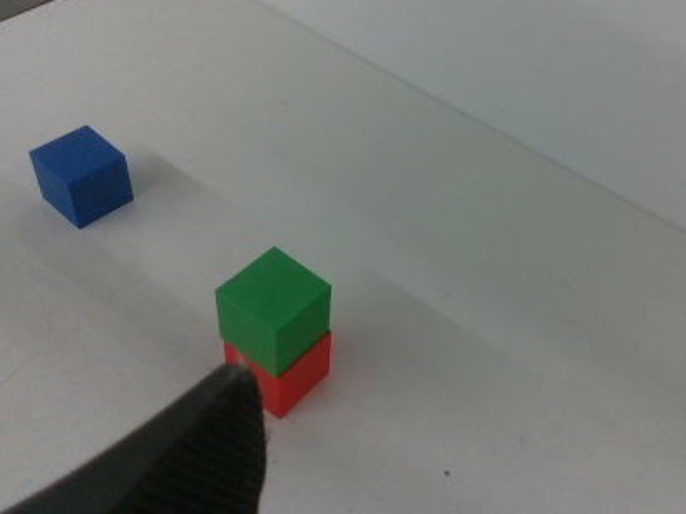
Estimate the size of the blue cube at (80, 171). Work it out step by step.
Actual span ≈ 6.8 cm
Edge pixels: (63, 136), (103, 215)
Span in pixels = √((103 − 63)² + (215 − 136)²) = 89 px
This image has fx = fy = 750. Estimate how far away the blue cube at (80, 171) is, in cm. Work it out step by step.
Distance = focal length × actual span ÷ span in pixels = 750 × 6.8 ÷ 89 = 57.3 cm
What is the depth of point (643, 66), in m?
0.66
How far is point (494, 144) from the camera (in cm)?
76.7
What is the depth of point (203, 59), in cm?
78.3
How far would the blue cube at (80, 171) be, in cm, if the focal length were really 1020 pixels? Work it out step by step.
Distance = focal length × actual span ÷ span in pixels = 1020 × 6.8 ÷ 89 = 77.9 cm
